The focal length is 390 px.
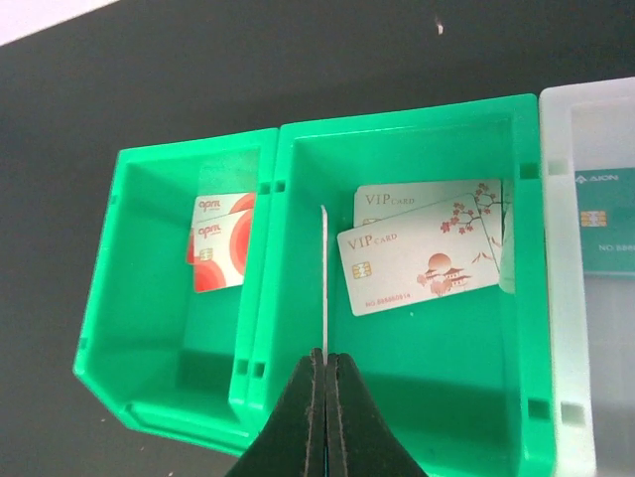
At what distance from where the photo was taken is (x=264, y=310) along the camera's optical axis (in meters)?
0.182

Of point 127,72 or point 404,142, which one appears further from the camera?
point 127,72

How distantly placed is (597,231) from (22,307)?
478 mm

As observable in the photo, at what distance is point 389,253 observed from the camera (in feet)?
0.773

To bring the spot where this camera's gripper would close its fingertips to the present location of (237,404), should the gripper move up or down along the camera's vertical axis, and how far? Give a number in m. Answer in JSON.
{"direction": "down", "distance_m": 0.043}

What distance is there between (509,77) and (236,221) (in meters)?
0.205

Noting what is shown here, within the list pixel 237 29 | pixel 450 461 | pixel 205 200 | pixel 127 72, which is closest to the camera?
pixel 450 461

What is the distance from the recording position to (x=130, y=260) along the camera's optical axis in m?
0.251

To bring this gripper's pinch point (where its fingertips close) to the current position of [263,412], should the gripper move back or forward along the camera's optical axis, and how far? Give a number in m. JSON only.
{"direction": "forward", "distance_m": 0.078}

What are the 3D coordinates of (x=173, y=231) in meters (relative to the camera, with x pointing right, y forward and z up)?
(-0.103, 0.283, 0.006)

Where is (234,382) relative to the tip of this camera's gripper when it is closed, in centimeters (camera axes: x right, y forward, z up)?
(-4.0, 8.5, -3.3)

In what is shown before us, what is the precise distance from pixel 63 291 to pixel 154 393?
0.560 feet

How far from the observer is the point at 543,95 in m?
0.156

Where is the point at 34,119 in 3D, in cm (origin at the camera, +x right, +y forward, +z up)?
(-33.5, 46.0, 14.4)

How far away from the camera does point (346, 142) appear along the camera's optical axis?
19.6 cm

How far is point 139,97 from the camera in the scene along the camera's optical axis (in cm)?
39.1

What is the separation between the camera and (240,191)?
28.4 centimetres

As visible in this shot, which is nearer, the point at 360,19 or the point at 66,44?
the point at 360,19

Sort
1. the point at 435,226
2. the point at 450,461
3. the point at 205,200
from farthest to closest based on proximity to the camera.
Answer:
the point at 205,200 > the point at 435,226 > the point at 450,461

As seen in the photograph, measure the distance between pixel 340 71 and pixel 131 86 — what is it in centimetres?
23.5

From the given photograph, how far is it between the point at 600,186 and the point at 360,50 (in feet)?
0.629

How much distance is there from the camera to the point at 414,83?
0.886ft

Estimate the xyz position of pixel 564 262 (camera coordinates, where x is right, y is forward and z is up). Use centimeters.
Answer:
(9.2, 14.1, -0.8)

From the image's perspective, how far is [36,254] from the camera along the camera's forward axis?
15.49 inches

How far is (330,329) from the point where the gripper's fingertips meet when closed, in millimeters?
152

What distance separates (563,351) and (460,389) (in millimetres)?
87

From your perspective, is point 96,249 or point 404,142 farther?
point 96,249
